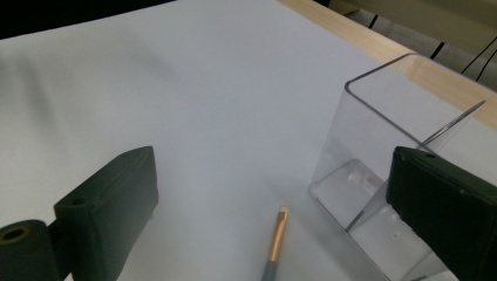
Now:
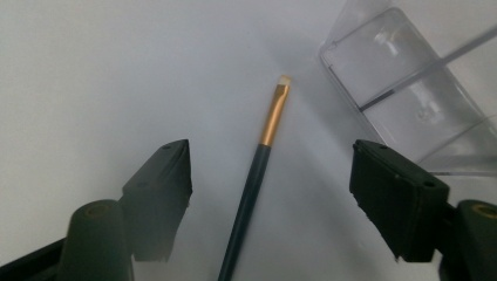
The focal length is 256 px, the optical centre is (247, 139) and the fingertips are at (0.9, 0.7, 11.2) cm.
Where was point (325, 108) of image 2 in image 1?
[318, 230]
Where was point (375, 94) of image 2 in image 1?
[355, 218]
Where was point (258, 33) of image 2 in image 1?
[262, 174]
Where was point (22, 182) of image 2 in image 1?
out of view
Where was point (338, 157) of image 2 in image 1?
[335, 274]
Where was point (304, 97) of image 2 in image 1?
[301, 222]
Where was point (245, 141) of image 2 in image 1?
[255, 258]
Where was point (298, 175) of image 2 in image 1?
out of view
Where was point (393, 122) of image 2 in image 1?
[374, 241]
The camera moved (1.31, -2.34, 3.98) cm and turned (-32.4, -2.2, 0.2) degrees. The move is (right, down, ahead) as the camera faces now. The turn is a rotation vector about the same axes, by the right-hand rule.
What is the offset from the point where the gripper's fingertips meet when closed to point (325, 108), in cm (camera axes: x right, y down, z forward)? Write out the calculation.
Match in image 1: (318, 230)
Lens distortion: small
With the camera's turn undone = (318, 230) rotated by (32.4, 2.2, -0.2) degrees = (326, 81)
Disparity in y = 81 − 108 = -27 px
Pixels from centre = 81 − 139 = -58 px
Depth = (focal length × move down − pixels from centre × move ahead) ÷ disparity = (256 × (-2.34) − (-58) × 3.98) ÷ (-27) = (-599.04 − (-230.84)) ÷ (-27) = -368.2 ÷ (-27) = 13.6 cm
Right of the camera = (x − centre x) × depth ÷ focal length = (325 − 247) × 13.6 ÷ 256 = 4.1 cm
Down from the camera = (y − centre y) × depth ÷ focal length = (108 − 139) × 13.6 ÷ 256 = -1.6 cm
Offset = (right, down, depth) − fingertips = (4.1, -1.6, 13.6) − (0.9, 0.7, 11.2) = (3.2, -2.3, 2.4) cm
Would closing now pinch that exact spot? no
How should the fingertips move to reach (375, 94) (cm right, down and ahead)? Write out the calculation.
Match in image 1: (355, 218)
Lens distortion: small, but the parallax is too slight for a reliable depth
Estimated depth ≈ 14.0 cm
Right of the camera = (x − centre x) × depth ÷ focal length = (375 − 247) × 14.0 ÷ 256 = 7.0 cm
Down from the camera = (y − centre y) × depth ÷ focal length = (94 − 139) × 14.0 ÷ 256 = -2.5 cm
Offset = (right, down, depth) − fingertips = (7.0, -2.5, 14.0) − (0.9, 0.7, 11.2) = (6.1, -3.2, 2.8) cm
Would closing now pinch that exact spot? no
